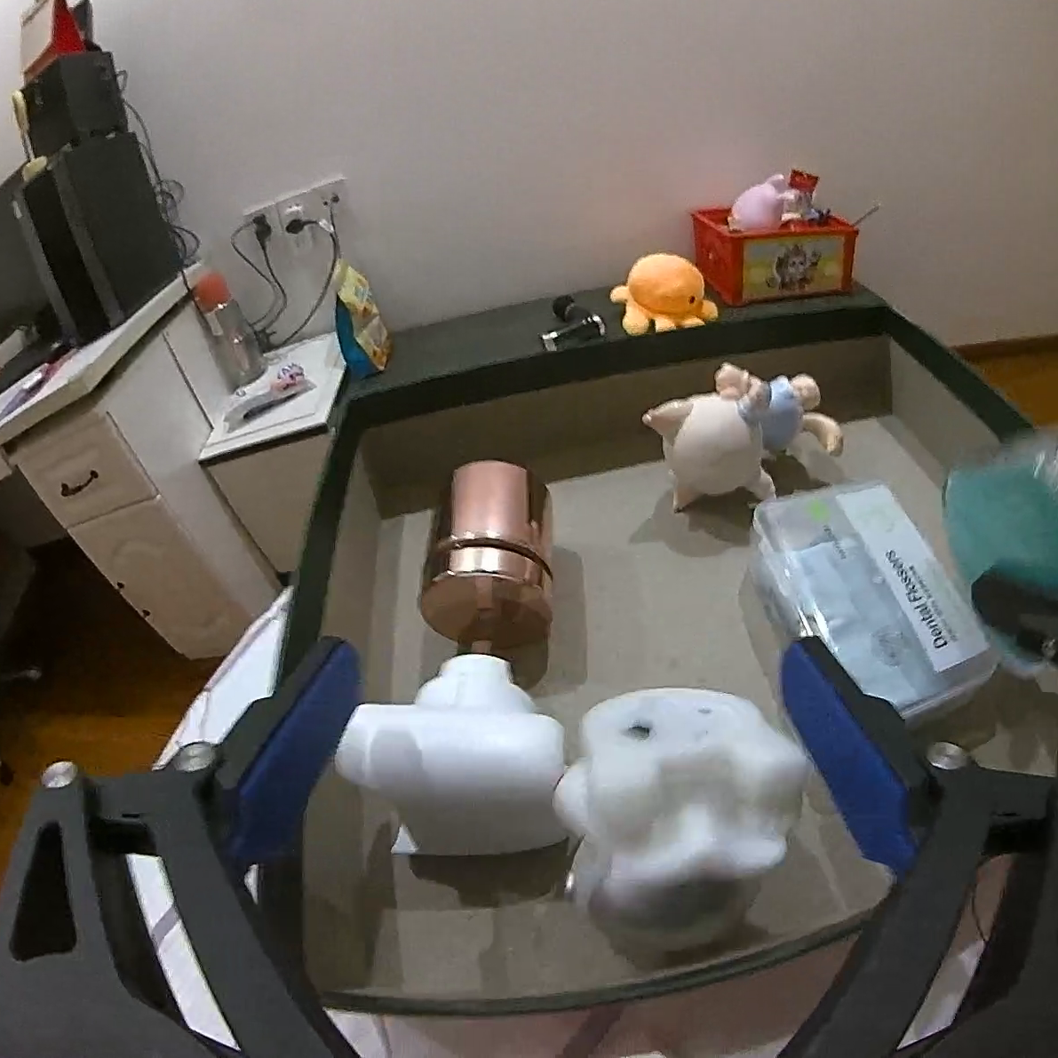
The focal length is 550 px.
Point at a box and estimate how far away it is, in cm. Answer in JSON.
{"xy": [312, 542], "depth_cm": 17.2}
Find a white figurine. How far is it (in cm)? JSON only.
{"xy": [681, 809], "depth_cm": 8.5}
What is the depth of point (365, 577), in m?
0.207
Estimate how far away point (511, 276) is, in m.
1.159
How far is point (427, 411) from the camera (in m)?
0.242
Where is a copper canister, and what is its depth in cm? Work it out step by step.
Location: (489, 557)
Edge pixels: (427, 554), (550, 554)
Size in the image = 550 - 427 = 123 px
Physical size: about 4.1 cm
Distance from the camera = focal length * physical size / size in the image = 550 * 4.1 / 123 = 18.3 cm
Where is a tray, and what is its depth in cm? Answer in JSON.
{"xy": [649, 552], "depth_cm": 21.5}
